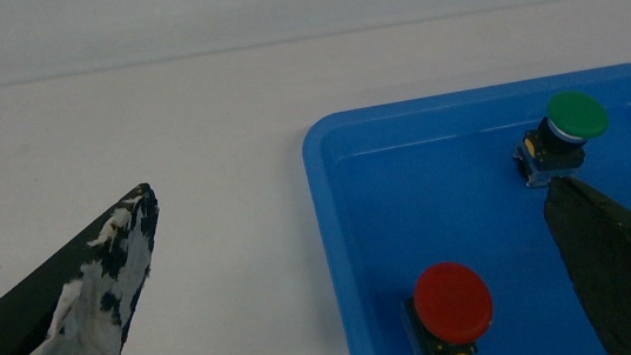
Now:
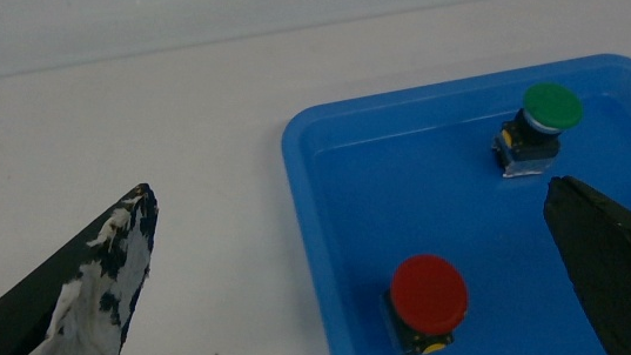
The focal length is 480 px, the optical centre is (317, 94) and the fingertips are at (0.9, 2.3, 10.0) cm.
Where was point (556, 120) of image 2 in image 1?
[581, 129]
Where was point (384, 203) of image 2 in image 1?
[406, 211]
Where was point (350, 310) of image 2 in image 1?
[371, 318]
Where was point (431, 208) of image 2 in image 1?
[454, 217]
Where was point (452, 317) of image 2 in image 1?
[476, 327]
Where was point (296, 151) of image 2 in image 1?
[317, 157]
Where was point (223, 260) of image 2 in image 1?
[242, 266]
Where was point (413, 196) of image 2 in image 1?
[435, 204]
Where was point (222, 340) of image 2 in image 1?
[242, 345]
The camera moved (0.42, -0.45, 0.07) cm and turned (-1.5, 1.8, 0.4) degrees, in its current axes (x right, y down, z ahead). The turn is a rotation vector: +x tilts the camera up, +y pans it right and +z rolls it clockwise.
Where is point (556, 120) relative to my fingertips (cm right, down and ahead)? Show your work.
Match in image 1: (581, 129)
Lens distortion: small
Corrected for the turn = (581, 129) rotated by (1.5, -1.8, -0.4) degrees = (561, 114)
Parallax in y = 114 - 120 = -6 px, too small to triangulate
Estimated depth ~ 31.1 cm
Right of the camera = (x - centre x) * depth / focal length = (556 - 317) * 31.1 / 480 = 15.5 cm
Down from the camera = (y - centre y) * depth / focal length = (120 - 94) * 31.1 / 480 = 1.7 cm
Offset = (right, down, depth) - fingertips = (15.5, 1.7, 31.1) - (0.9, 2.3, 10.0) = (14.6, -0.6, 21.1) cm
Is that point where the fingertips would close? no
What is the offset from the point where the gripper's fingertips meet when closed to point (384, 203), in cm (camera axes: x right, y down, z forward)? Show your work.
Match in image 1: (406, 211)
Lens distortion: small
Corrected for the turn = (406, 211) rotated by (1.5, -1.8, -0.4) degrees = (391, 197)
Parallax in x = 391 - 384 = 7 px, too small to triangulate
Estimated depth ~ 35.0 cm
Right of the camera = (x - centre x) * depth / focal length = (384 - 317) * 35.0 / 480 = 4.9 cm
Down from the camera = (y - centre y) * depth / focal length = (203 - 94) * 35.0 / 480 = 7.9 cm
Offset = (right, down, depth) - fingertips = (4.9, 7.9, 35.0) - (0.9, 2.3, 10.0) = (4.0, 5.6, 25.0) cm
Is that point where the fingertips would close? no
